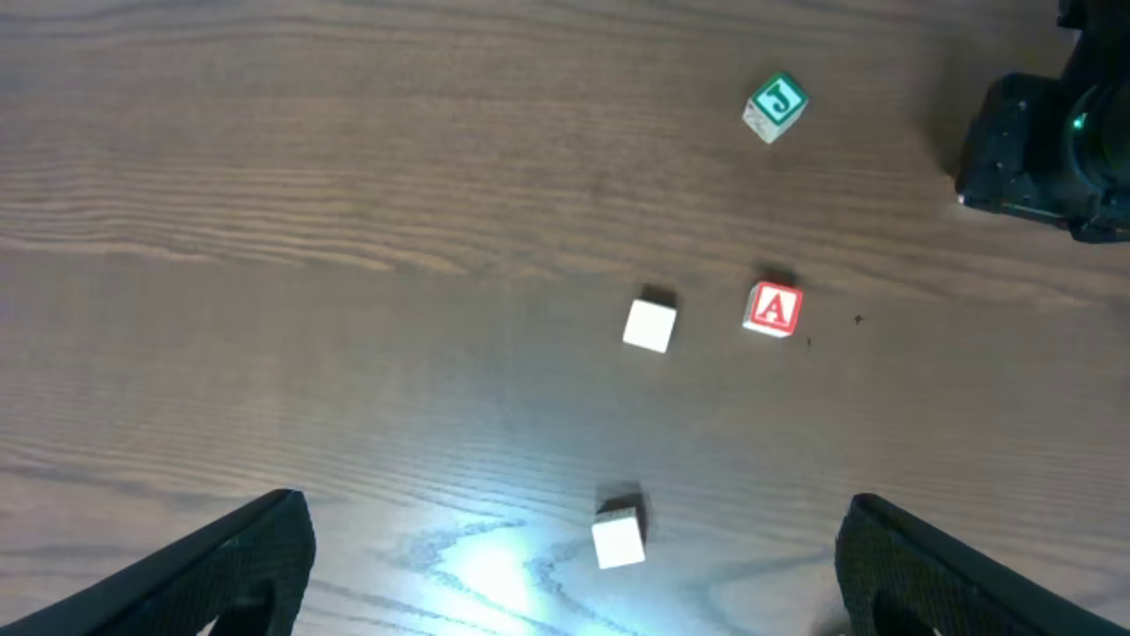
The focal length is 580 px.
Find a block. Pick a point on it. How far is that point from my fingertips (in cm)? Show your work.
Where the fingertips would meet: pixel (563, 521), depth ≈ 9.5 cm
Block: pixel (774, 106), depth ≈ 39.8 cm
Forward = object depth − fingertip depth = 39.8 − 9.5 = 30.3 cm
Right of the fingertips ≈ 14.4 cm
Down from the fingertips ≈ -18.1 cm
Total distance = √(forward² + right² + down²) = √(30.3² + 14.4² + (-18.1)²) = 38.1 cm
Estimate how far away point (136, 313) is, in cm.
48.0
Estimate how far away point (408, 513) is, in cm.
43.4
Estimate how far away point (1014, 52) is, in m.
0.41
